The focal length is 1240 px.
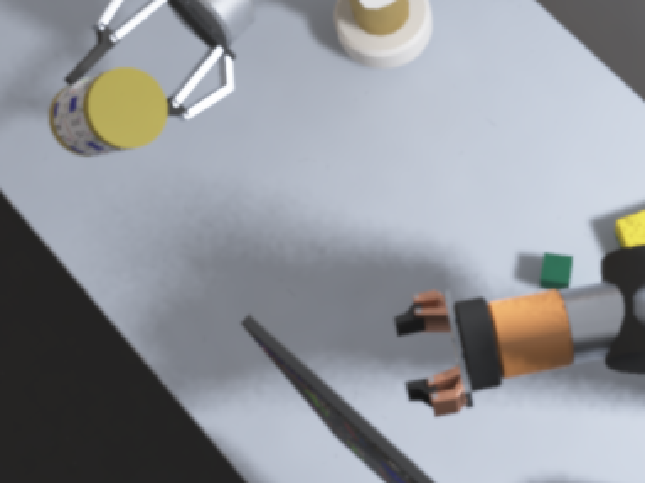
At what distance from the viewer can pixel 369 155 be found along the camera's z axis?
1.28m

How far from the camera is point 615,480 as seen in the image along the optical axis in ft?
3.70

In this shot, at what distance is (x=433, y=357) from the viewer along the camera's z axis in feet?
3.93

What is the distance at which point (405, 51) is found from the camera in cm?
128.2

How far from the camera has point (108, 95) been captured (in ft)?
3.46

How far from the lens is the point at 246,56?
1343 millimetres
